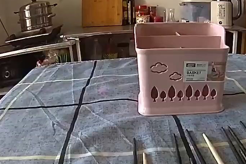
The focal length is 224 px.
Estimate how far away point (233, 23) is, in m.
1.412
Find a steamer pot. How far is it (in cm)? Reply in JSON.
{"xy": [35, 15], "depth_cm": 121.9}
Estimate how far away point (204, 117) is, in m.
0.348
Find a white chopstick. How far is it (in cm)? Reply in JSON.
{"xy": [219, 163], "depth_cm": 24.8}
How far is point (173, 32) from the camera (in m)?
0.397
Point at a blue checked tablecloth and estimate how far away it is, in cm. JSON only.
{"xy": [10, 135], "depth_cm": 31.0}
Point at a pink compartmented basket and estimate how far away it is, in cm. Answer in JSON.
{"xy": [180, 70], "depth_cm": 33.7}
